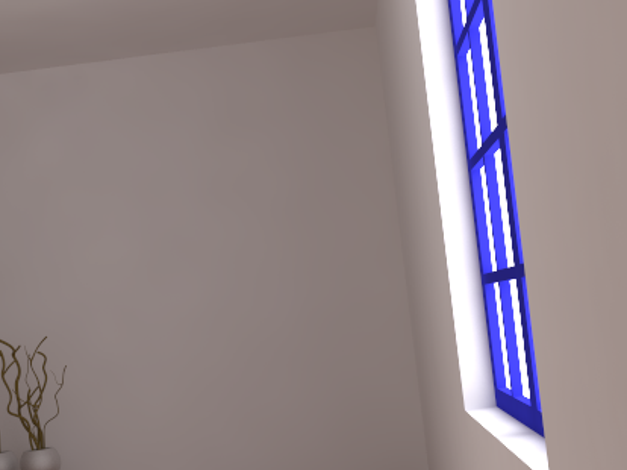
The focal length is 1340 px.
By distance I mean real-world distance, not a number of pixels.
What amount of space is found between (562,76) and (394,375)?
5.34m

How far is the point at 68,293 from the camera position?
7037 millimetres

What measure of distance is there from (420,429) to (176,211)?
5.61ft

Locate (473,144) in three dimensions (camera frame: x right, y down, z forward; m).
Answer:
(0.47, -0.26, 3.96)

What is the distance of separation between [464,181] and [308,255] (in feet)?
10.0

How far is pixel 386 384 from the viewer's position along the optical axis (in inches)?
274

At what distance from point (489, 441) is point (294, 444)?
148 inches

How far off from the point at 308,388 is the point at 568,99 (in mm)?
5386

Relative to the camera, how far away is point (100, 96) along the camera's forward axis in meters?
7.09

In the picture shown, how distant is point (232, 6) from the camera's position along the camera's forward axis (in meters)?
6.25

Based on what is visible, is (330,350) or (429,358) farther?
(330,350)

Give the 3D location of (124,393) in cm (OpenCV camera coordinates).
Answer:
(-99, 83, 700)

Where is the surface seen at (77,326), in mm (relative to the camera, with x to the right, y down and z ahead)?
(-1237, 482, 7028)

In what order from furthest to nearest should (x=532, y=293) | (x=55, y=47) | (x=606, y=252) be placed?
(x=55, y=47), (x=532, y=293), (x=606, y=252)

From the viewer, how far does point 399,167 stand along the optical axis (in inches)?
248

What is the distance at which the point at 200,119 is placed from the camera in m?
7.07

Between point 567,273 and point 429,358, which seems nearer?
point 567,273

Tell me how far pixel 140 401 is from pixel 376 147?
181cm

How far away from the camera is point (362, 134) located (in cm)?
704

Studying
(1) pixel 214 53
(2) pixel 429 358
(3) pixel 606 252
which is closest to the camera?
(3) pixel 606 252

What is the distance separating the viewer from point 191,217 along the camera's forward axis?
7.04 metres

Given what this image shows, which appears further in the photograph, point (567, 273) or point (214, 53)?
point (214, 53)

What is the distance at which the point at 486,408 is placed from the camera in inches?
155
